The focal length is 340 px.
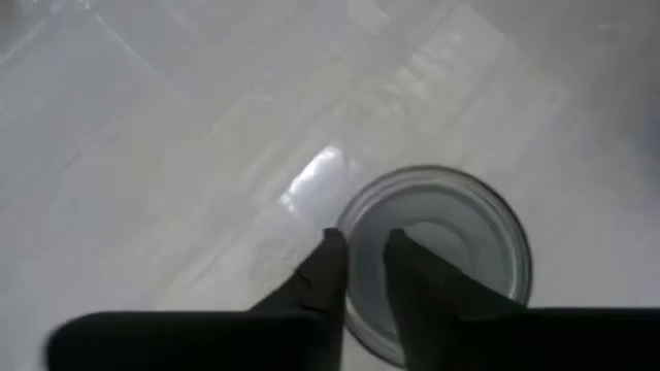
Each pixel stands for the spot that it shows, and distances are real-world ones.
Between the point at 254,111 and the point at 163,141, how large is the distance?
0.052 m

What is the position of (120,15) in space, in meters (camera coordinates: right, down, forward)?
(-0.121, -0.098, 0.187)

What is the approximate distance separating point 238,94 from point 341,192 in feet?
0.255

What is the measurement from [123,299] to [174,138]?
0.088m

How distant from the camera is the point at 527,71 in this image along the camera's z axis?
7.16 inches

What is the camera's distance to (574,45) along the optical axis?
183mm

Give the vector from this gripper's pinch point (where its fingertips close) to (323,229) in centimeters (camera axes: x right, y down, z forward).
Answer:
(-1.5, 0.2, 6.4)

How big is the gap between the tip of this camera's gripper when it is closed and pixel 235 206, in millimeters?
91

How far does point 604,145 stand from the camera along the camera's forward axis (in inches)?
6.95

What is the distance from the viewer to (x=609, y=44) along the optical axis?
18.3 centimetres

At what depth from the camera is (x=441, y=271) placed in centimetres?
7.4

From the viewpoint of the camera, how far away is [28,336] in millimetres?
170

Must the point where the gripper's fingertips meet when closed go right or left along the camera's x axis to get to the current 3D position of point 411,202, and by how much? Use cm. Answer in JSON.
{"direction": "right", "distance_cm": 2.4}

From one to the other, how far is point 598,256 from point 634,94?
91mm

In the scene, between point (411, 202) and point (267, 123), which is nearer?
point (411, 202)

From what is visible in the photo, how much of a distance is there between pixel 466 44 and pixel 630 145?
0.336 ft

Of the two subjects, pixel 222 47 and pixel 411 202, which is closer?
pixel 411 202

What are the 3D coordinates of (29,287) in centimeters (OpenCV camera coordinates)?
(-15.8, 5.1, 17.2)

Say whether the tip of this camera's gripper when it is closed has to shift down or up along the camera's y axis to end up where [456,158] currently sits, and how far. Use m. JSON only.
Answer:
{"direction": "up", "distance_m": 0.035}

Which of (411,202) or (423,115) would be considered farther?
(423,115)

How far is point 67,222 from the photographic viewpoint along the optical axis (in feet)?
0.577

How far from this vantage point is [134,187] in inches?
6.98

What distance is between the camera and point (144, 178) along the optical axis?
0.583 feet

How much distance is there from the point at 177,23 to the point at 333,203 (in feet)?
0.442

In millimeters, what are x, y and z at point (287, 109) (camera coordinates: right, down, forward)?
(-25, -43, 181)
